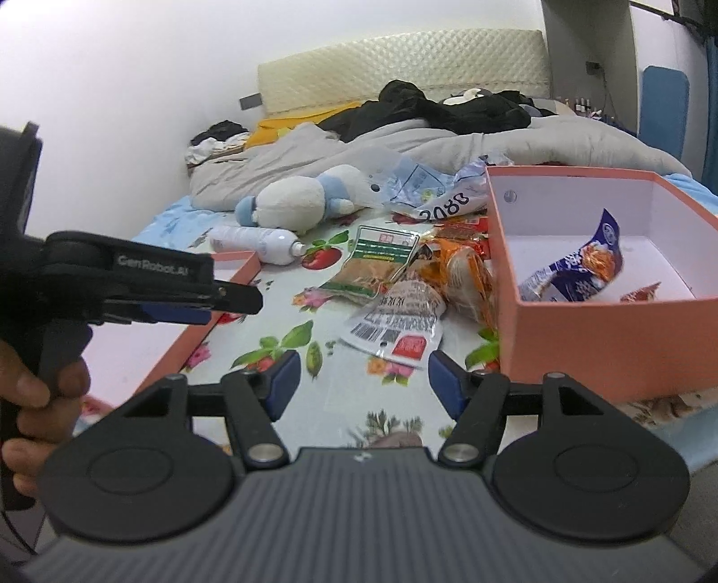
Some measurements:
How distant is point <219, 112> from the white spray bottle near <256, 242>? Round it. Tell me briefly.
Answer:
Close to 205 centimetres.
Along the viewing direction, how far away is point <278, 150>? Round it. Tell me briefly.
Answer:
About 109 centimetres from the camera.
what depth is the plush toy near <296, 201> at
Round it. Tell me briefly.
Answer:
Estimated at 56 centimetres.
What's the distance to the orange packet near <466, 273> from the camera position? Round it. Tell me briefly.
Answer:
Roughly 33 centimetres.
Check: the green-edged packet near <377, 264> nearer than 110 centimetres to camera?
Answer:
Yes
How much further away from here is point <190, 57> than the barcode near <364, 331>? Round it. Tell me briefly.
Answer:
Just about 127 centimetres.
